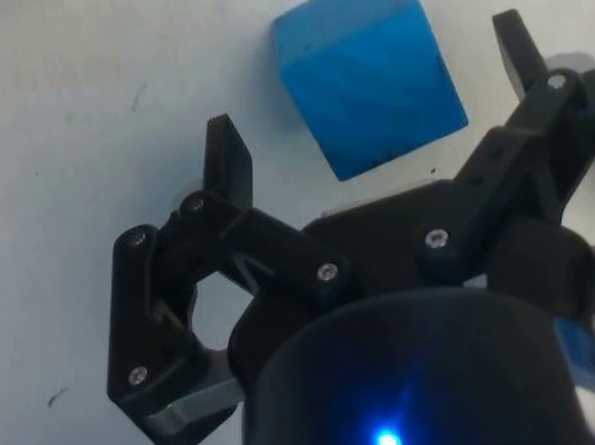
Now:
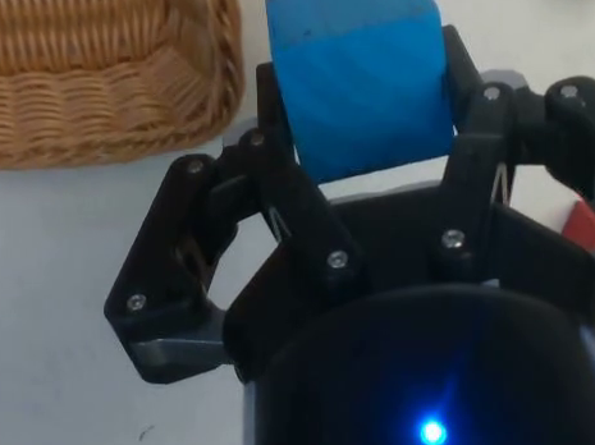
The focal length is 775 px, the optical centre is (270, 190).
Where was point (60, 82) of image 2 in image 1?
out of view
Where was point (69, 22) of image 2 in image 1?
out of view
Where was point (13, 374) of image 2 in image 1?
out of view
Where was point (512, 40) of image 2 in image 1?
out of view
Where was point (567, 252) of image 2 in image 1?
on the gripper
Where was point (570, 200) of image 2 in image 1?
out of view
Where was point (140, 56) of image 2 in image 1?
out of view
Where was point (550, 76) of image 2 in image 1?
out of view
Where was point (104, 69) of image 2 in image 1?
out of view
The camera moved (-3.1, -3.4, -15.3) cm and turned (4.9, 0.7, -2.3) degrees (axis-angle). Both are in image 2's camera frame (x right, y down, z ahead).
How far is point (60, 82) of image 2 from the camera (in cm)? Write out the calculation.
Same point in image 1: out of view, so can't triangulate
Depth by eye: about 39.4 cm
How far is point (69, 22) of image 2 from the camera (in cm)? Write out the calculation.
Same point in image 1: out of view, so can't triangulate
Depth by eye: about 38.5 cm
